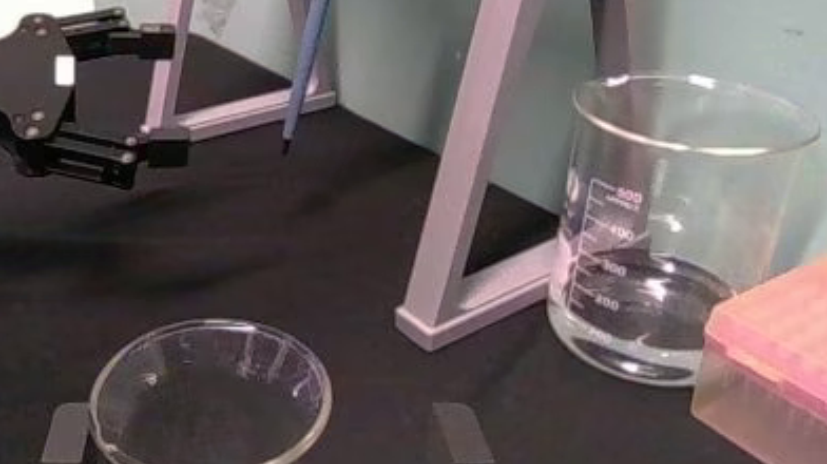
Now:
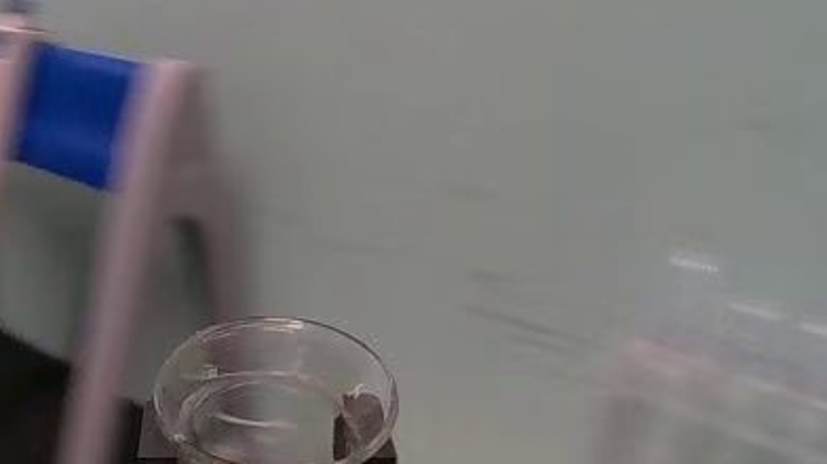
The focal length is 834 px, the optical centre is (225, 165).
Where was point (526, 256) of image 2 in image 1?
out of view
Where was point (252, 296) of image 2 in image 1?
[660, 52]
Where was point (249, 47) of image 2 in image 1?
out of view
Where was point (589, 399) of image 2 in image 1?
out of view
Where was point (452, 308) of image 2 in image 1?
out of view
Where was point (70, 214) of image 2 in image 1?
out of view
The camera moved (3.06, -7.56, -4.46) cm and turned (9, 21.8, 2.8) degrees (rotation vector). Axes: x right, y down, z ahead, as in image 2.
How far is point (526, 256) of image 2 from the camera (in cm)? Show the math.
In image 1: out of view, so can't triangulate
Depth by eye ≈ 40.6 cm
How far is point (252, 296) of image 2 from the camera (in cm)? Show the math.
In image 1: (660, 52)
Lens distortion: small
Corrected for the turn = (660, 52) rotated by (-9, -21.8, -2.8) degrees = (304, 179)
Parallax in y = 179 - 296 = -117 px
Pixels from centre = 179 - 165 = 14 px
Depth = (focal length * move down - pixels from centre * move ahead) / parallax = (834 * (-7.56) - 14 * (-4.46)) / (-117) = (-6305.04 - (-62.44)) / (-117) = -6242.6 / (-117) = 53.4 cm
